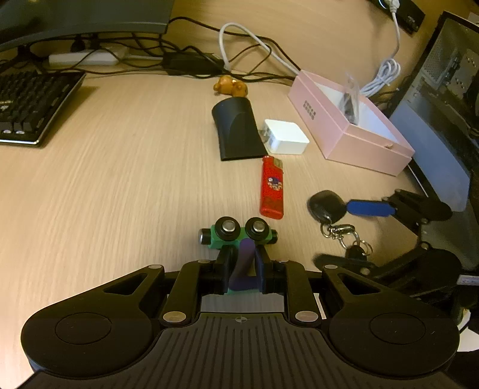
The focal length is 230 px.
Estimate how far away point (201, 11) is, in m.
0.325
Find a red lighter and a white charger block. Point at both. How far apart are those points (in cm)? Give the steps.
Red lighter: pixel (271, 186), depth ~ 22.5 cm
White charger block: pixel (286, 140), depth ~ 26.6 cm
Gap in the image plane ~ 6.4 cm
Depth gap = 26.6 - 22.5 = 4.1 cm
Total distance = sqrt(gap in the image plane**2 + depth gap**2) = sqrt(6.4**2 + 4.1**2) = 7.6 cm
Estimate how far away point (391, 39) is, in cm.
34.9
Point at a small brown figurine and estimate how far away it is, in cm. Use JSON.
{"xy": [230, 86], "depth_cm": 32.8}
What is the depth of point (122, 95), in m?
0.270
